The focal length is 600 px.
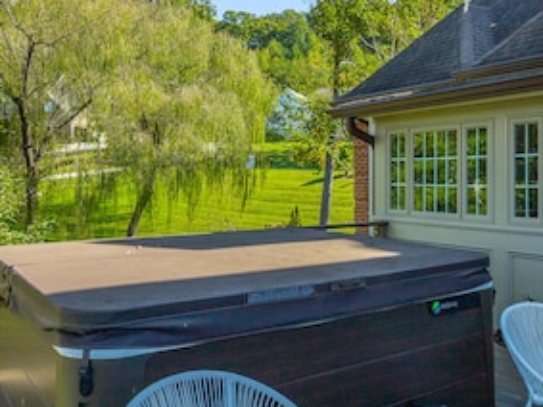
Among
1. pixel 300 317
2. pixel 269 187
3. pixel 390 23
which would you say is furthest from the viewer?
pixel 269 187

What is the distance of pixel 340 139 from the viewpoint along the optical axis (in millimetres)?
12293

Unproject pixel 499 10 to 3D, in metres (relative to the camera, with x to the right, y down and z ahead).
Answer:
(2.88, -2.43, 7.20)

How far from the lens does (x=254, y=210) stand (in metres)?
13.9

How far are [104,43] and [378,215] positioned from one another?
6.55m

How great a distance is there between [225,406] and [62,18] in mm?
10170

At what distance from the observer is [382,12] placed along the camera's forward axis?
446 inches

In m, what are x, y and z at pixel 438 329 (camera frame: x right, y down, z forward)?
(0.84, 0.63, 2.91)

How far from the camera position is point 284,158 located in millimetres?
12858

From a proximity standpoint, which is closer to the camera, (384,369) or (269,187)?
(384,369)

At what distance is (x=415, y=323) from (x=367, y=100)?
4.19 metres

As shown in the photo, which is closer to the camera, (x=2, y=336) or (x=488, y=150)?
(x=2, y=336)

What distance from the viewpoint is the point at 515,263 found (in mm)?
5203

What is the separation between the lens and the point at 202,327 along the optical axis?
2.23 meters

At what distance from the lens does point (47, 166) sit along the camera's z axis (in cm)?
1125

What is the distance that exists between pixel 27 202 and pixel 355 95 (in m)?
6.52

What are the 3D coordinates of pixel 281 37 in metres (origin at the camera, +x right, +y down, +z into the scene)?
(0.33, -4.69, 16.93)

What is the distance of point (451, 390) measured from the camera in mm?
2943

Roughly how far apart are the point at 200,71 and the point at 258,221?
383 centimetres

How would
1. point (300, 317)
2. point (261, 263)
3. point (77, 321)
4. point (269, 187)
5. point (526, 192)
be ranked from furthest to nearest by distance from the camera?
point (269, 187)
point (526, 192)
point (261, 263)
point (300, 317)
point (77, 321)

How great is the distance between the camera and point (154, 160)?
449 inches

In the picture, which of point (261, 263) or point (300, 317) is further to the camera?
point (261, 263)

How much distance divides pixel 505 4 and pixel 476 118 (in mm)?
2584
